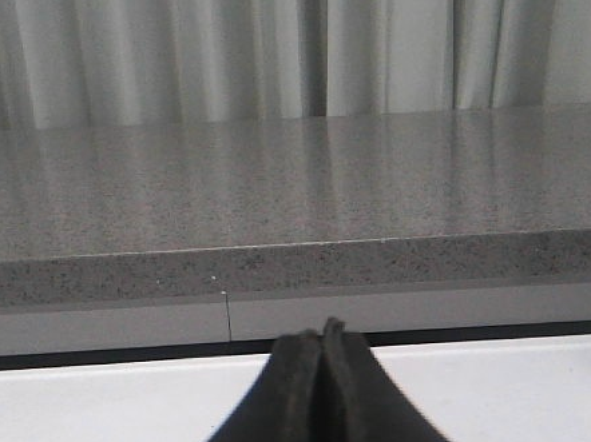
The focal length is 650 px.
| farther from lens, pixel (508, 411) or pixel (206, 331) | pixel (206, 331) |
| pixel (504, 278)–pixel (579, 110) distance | 0.63 metres |
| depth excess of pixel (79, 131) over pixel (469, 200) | 0.49 metres |
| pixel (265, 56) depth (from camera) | 1.12 metres |
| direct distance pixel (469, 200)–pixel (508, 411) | 0.21 metres |
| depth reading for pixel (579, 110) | 1.04 metres |
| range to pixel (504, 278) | 0.52 metres |
